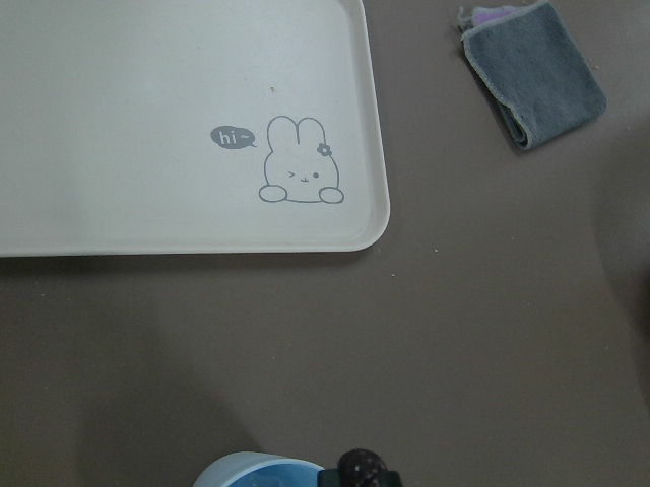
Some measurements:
camera proximity the spot at column 30, row 87 vs the spot at column 600, row 387:
The spot at column 30, row 87.
the spot at column 120, row 346 observed depth:
10.1in.
the spot at column 215, row 148 depth from viewpoint:
11.9in.
lens-to-spot at column 304, row 80 distance:
13.3in.
depth of the spot at column 177, row 46:
12.1in.
dist the spot at column 30, row 87 to the spot at column 169, row 276:
5.3in.
